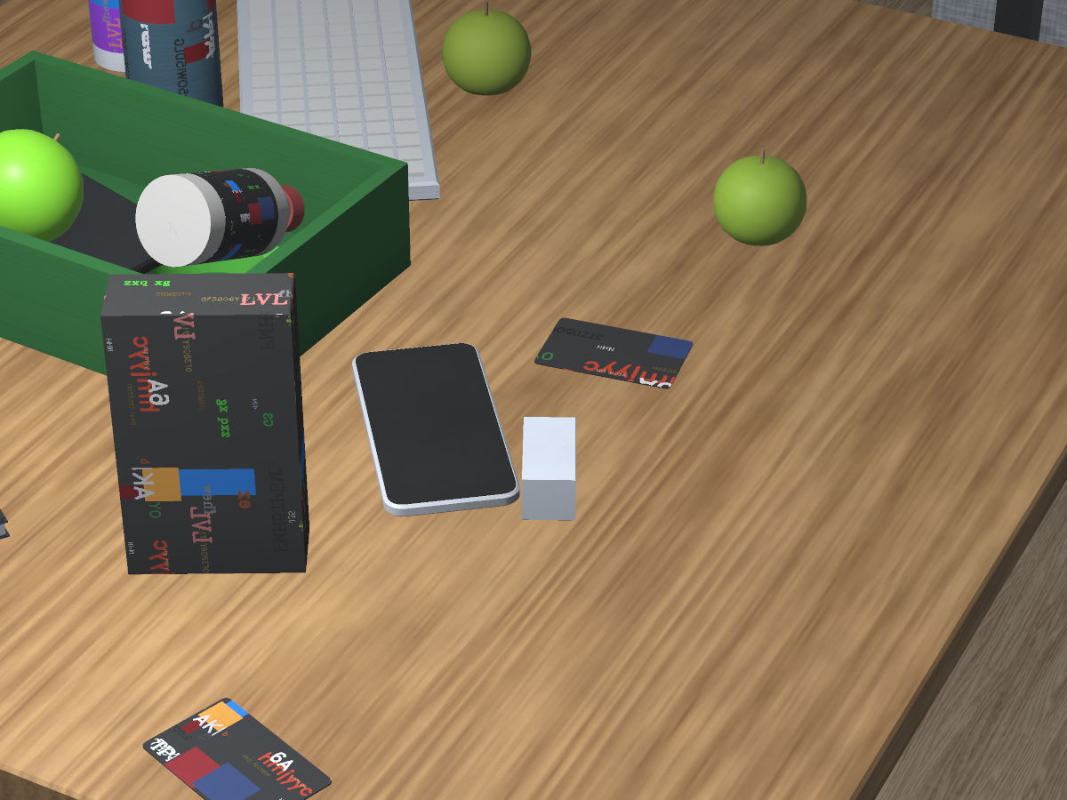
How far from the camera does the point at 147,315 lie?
132.3cm

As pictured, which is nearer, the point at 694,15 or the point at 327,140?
the point at 327,140

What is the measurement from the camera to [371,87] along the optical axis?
1.85 meters

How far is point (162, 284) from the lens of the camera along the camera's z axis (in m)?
1.35

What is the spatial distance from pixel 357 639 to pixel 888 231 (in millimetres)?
529

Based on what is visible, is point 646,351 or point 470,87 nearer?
point 646,351

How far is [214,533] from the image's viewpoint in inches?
55.20

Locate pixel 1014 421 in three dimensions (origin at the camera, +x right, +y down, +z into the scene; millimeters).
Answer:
(282, 13, 1539)

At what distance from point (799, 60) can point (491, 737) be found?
769 millimetres

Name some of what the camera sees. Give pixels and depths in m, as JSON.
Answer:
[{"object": "bottle", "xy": [215, 216], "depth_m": 1.555}]

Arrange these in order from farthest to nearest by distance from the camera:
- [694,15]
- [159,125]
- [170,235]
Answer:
[694,15], [159,125], [170,235]

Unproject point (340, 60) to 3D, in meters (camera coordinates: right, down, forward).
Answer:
(-0.138, -0.244, 1.883)

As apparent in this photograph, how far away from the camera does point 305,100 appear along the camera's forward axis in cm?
183.6

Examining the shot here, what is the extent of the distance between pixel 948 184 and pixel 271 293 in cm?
60.3

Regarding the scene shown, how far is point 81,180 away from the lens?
1622mm

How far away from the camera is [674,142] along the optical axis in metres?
1.82

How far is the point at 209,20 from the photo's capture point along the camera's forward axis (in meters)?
1.79

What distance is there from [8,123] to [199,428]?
0.47 meters
